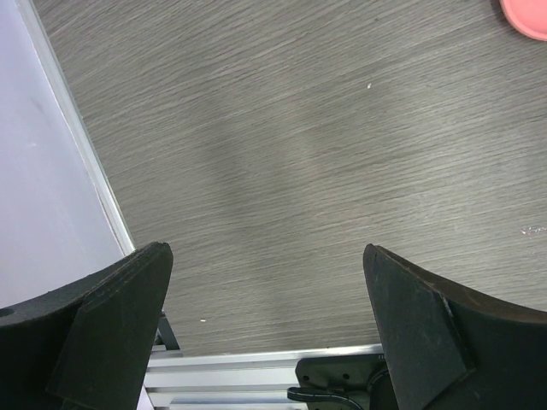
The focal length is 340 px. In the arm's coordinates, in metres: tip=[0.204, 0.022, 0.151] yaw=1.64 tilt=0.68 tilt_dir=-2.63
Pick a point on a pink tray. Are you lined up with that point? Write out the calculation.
Pink tray: at (526, 14)
Spot straight below the gripper: (323, 186)
Gap right in the image: about 0.120 m
Gap up in the image: about 0.116 m
Image right, in the arm's axes = (cos(yaw), sin(yaw)) = (cos(1.64), sin(1.64)) = (-0.069, 0.998)
Image up, in the arm's axes = (-sin(yaw), cos(yaw)) = (-0.998, -0.069)
Move = gap right * image right + gap up * image up = 0.120 * (-0.069, 0.998) + 0.116 * (-0.998, -0.069) = (-0.124, 0.112) m
New position = tip + move = (0.204, 0.022) + (-0.124, 0.112) = (0.080, 0.134) m
Distance to move = sqrt((-0.124)^2 + 0.112^2) = 0.167 m
Lined up (within 0.02 m)? 0.167 >= 0.02, so no
